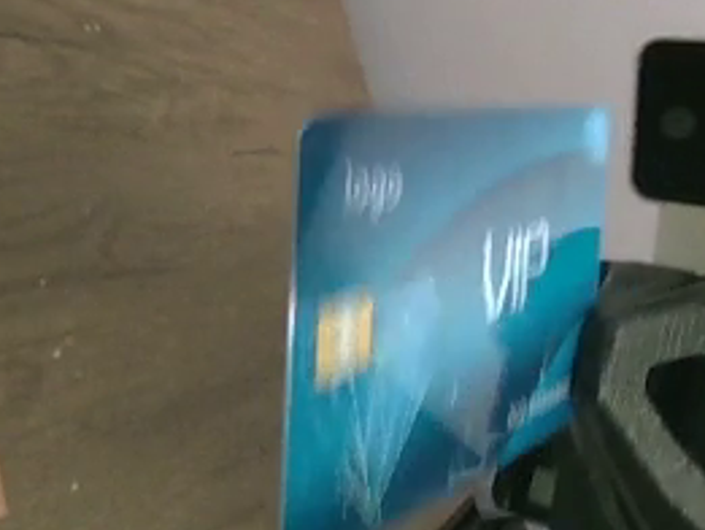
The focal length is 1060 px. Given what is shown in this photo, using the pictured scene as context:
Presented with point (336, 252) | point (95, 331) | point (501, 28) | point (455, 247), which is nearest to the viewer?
point (336, 252)

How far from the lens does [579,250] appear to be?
174 millimetres

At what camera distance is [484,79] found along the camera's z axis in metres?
0.807

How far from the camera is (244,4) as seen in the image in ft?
2.080

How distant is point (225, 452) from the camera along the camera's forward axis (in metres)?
0.494

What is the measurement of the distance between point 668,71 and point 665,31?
53.2 cm

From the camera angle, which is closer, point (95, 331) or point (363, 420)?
point (363, 420)

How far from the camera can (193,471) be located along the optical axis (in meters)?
0.468

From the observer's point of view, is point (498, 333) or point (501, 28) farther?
point (501, 28)

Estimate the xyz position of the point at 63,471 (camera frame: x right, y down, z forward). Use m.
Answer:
(-0.105, 0.074, 0.396)

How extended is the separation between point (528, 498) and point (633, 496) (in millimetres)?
43

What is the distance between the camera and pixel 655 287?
210 mm

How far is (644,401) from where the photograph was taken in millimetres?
189

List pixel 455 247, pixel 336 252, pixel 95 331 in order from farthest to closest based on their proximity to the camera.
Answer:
1. pixel 95 331
2. pixel 455 247
3. pixel 336 252

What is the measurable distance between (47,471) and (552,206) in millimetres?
277

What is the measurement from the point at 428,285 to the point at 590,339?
5.5cm

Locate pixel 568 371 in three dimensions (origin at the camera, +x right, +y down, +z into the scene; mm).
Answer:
(37, 18, 180)

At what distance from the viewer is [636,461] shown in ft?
0.632

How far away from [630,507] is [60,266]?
0.277m

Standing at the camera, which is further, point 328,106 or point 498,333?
point 328,106

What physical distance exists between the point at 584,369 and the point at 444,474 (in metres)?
0.044

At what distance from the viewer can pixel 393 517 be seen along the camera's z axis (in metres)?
0.138

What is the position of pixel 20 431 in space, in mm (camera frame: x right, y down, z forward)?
(-116, 58, 381)
